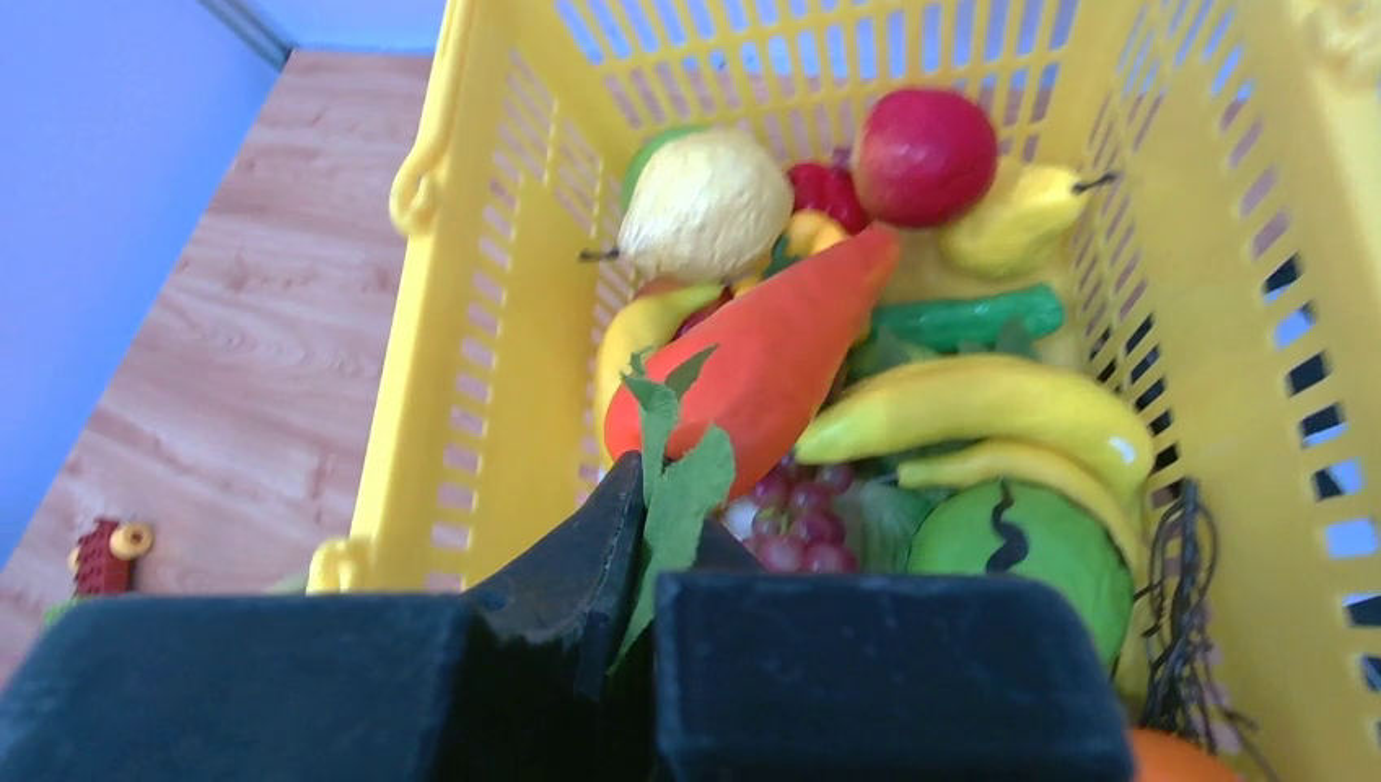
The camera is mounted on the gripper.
Operator: Which direction, left or right, should a viewer glance to move from the pale lemon over to the red apple in this picture?
Robot: Right
Operator: Which way, right or left in the camera view, would the red apple need to slide to close the horizontal gap with the pale lemon?
Robot: Left
